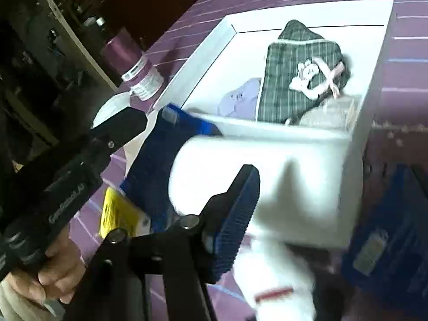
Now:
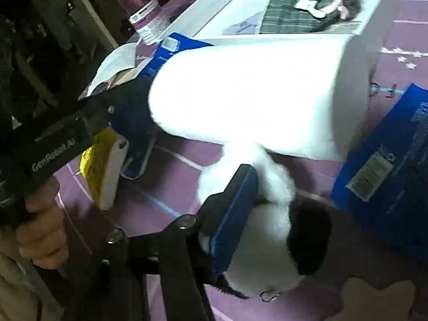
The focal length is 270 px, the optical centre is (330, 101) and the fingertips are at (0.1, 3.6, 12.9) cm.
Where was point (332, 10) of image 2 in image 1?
[324, 90]
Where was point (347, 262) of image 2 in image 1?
[357, 315]
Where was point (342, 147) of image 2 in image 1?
[346, 237]
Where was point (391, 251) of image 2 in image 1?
[389, 306]
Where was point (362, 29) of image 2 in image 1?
[354, 127]
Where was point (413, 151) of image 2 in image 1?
[402, 230]
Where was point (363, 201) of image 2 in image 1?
[365, 275]
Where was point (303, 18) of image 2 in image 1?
[297, 99]
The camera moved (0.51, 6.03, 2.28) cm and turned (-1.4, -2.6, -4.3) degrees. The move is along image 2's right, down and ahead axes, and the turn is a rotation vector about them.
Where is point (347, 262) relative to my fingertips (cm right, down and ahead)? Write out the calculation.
In image 1: (357, 315)
Lens distortion: too large to triangulate
Estimated depth ≈ 11.6 cm
Right of the camera ≈ 0.9 cm
Down from the camera ≈ 8.0 cm
From the fingertips = (right, down, depth) − fingertips = (0.9, 8.0, 11.6) − (0.1, 3.6, 12.9) = (0.8, 4.4, -1.3) cm
Between the fingers? no
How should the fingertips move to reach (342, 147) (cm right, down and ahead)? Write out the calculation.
In image 1: (346, 237)
Lens distortion: too large to triangulate
Estimated depth ≈ 13.7 cm
Right of the camera = (x − centre x) × depth / focal length = (342 − 330) × 13.7 / 270 = 0.6 cm
Down from the camera = (y − centre y) × depth / focal length = (147 − 101) × 13.7 / 270 = 2.3 cm
From the fingertips = (right, down, depth) − fingertips = (0.6, 2.3, 13.7) − (0.1, 3.6, 12.9) = (0.5, -1.3, 0.8) cm
Between the fingers? maybe
